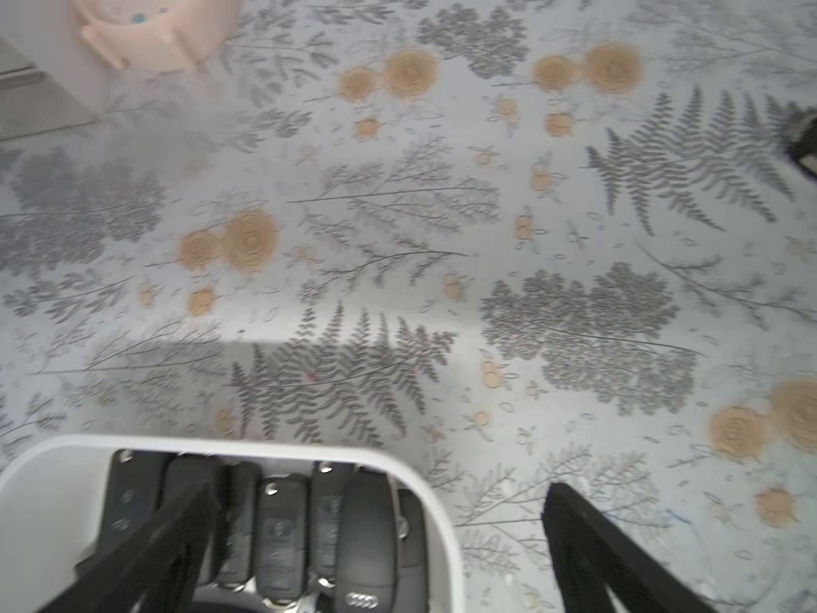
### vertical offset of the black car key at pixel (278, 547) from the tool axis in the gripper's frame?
down: 12.0 centimetres

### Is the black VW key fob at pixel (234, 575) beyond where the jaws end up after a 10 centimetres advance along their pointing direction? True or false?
false

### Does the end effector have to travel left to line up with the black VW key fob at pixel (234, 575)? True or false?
true

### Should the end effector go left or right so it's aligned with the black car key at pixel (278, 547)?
left

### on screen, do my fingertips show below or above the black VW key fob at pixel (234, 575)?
above

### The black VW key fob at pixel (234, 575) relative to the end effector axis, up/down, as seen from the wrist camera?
down: 13.7 centimetres

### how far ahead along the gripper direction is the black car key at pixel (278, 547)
~5.9 centimetres

